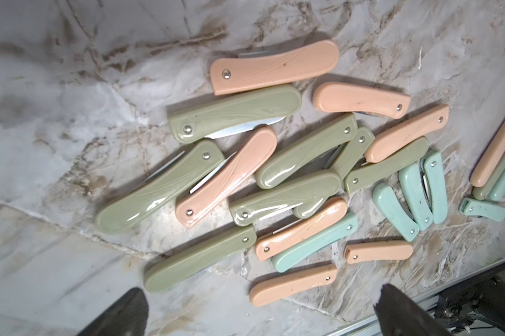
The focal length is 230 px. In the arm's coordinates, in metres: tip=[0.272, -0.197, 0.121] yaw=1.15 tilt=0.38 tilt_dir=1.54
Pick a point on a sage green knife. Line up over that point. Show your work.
Sage green knife: at (291, 158)
Spot straight below the gripper: (218, 193)
Error right in the picture ≈ 0.060 m
Error up in the picture ≈ 0.020 m
Picture right, in the arm's axes = (cos(yaw), sin(yaw)) = (cos(1.15), sin(1.15)) = (0.408, 0.913)
Picture up, in the arm's axes = (-sin(yaw), cos(yaw)) = (-0.913, 0.408)
Move = error right × picture right + error up × picture up = 0.060 × (0.408, 0.913) + 0.020 × (-0.913, 0.408) = (0.006, 0.063) m
Target = tip + move = (0.272, -0.197) + (0.006, 0.063) = (0.278, -0.134) m
Distance to move = √(0.006² + 0.063²) = 0.063 m
Lined up before the move (within 0.02 m)? 0.063 ≥ 0.02, so no
